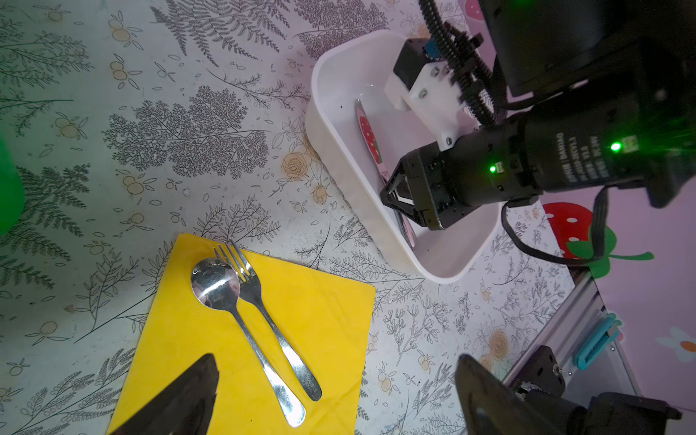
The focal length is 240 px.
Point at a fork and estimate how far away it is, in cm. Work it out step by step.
Location: (250, 283)
Opposite edges: (224, 243), (313, 400)
Size in pixels = sqrt((313 - 224)**2 + (400 - 243)**2) = 180 px
Actual size ~ 16.3 cm
Distance = focal length * actual size / size in pixels = 240 * 16.3 / 180 = 21.7 cm
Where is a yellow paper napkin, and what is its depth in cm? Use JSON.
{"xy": [317, 304], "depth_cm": 25.1}
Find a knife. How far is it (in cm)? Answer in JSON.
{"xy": [371, 142], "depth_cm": 30.4}
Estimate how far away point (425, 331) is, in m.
0.302
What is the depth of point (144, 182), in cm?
20.9
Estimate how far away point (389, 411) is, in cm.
26.7
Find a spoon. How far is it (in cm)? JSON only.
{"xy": [214, 277], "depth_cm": 20.0}
